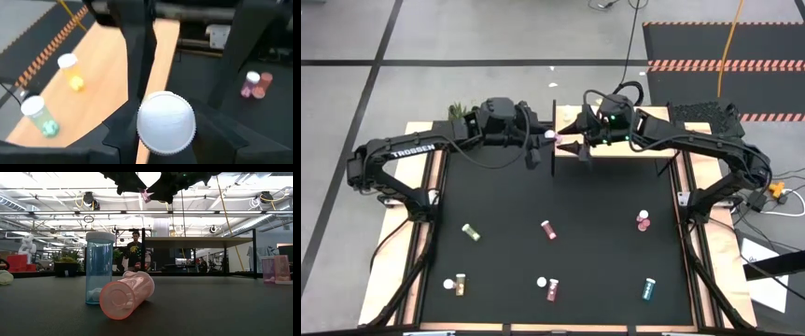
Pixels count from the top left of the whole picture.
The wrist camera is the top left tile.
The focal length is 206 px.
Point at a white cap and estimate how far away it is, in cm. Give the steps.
Location: (165, 123)
Edge pixels: (166, 91), (166, 155)
Size in pixels = 155 − 91 = 64 px
Physical size ≈ 2.6 cm
Depth = focal length × physical size / size in pixels = 206 × 2.6 / 64 = 8.4 cm
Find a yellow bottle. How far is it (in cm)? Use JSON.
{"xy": [71, 73], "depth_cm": 30.8}
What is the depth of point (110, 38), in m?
0.427
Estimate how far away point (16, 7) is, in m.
2.721
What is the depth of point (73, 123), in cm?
29.0
